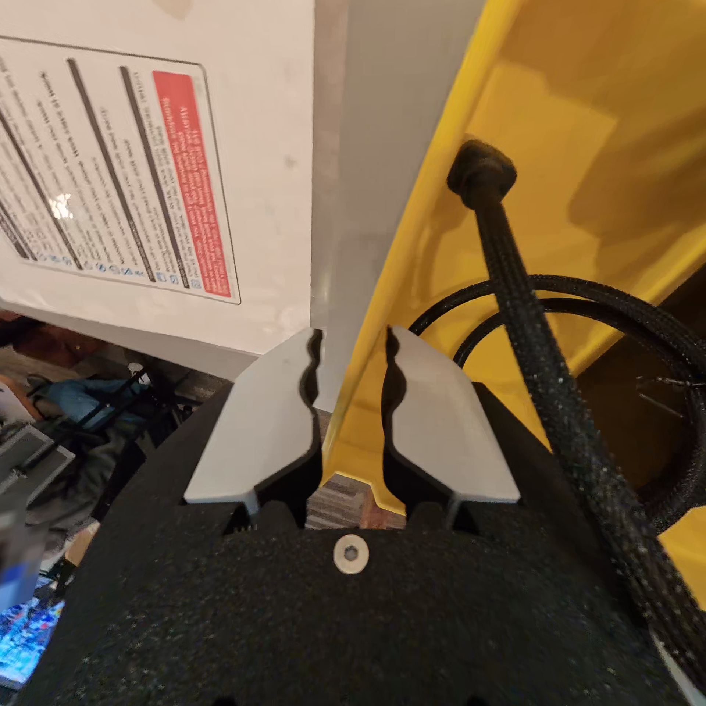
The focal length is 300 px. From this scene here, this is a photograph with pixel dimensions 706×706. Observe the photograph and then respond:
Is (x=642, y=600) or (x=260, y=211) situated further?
(x=260, y=211)

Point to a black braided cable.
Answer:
[535,324]

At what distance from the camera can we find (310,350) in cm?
11.3

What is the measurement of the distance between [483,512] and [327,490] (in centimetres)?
304.1

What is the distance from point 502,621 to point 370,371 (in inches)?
6.22

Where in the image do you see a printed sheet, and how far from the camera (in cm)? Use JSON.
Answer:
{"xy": [114, 172], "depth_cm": 17.3}

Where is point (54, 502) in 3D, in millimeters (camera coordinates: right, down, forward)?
(-1371, 686, 1359)

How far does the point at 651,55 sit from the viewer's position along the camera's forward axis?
0.109 metres

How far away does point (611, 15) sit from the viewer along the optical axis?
0.105 meters

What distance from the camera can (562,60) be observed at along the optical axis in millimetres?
113

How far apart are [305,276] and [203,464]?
14.6 centimetres

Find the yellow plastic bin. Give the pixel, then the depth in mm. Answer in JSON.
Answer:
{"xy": [596, 126], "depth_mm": 123}

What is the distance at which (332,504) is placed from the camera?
2.946 m

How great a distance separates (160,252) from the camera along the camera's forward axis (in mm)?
202

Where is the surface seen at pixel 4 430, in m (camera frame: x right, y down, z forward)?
(-1.790, 0.396, 1.522)

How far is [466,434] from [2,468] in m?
1.803

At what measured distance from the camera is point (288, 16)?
0.120 metres

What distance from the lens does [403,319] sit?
194 millimetres

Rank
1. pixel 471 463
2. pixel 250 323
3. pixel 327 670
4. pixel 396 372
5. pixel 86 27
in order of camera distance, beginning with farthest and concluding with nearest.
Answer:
pixel 250 323 → pixel 86 27 → pixel 396 372 → pixel 471 463 → pixel 327 670

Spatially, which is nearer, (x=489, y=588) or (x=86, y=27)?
(x=489, y=588)
